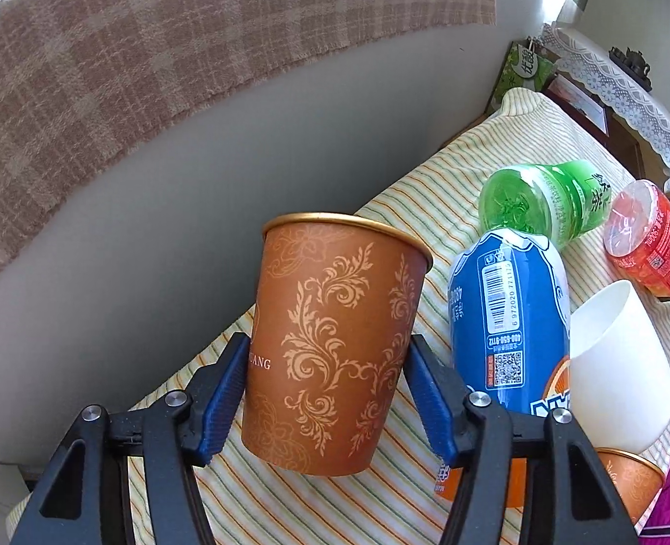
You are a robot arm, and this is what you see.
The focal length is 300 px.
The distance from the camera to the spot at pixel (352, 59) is 21.4 cm.
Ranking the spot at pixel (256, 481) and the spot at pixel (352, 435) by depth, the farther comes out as the spot at pixel (256, 481).
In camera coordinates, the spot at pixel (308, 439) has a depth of 8.4 cm.
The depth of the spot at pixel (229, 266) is 27.5 cm.
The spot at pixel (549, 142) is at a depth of 24.9 cm.
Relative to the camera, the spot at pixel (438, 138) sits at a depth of 49.1 cm.
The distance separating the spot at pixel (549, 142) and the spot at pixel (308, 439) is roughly 35.3 cm.
